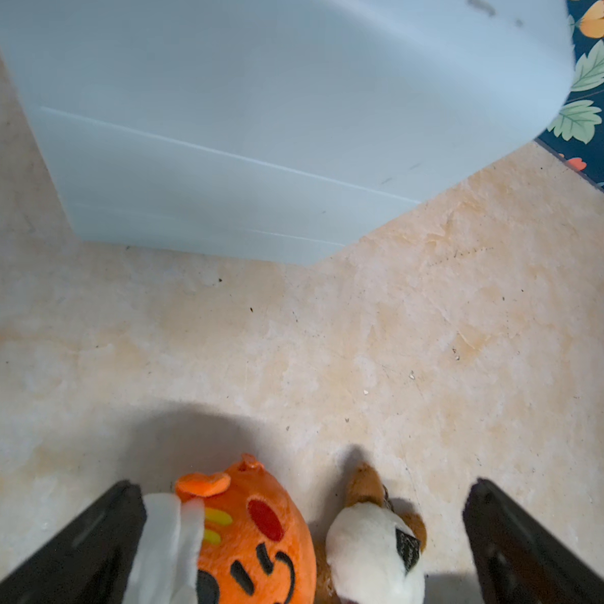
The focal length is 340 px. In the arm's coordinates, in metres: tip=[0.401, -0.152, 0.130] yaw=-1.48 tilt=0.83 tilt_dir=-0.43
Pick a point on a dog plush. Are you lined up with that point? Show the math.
Dog plush: at (368, 558)
Where the gripper would land, going straight down: (214, 442)
Error right in the image ≈ 0.079 m
Error up in the image ≈ -0.058 m
Image right, in the arm's axes = (cos(yaw), sin(yaw)) = (cos(-1.48), sin(-1.48)) = (0.091, -0.996)
Image up, in the arm's axes = (-sin(yaw), cos(yaw)) = (0.996, 0.091)
Move = error right * image right + error up * image up = 0.079 * (0.091, -0.996) + (-0.058) * (0.996, 0.091) = (-0.051, -0.084) m
Goal = tip + move = (0.401, -0.152) + (-0.051, -0.084) = (0.350, -0.236) m
Length of the move = sqrt((-0.051)^2 + (-0.084)^2) = 0.098 m
Lined up (within 0.02 m)? 0.098 >= 0.02, so no
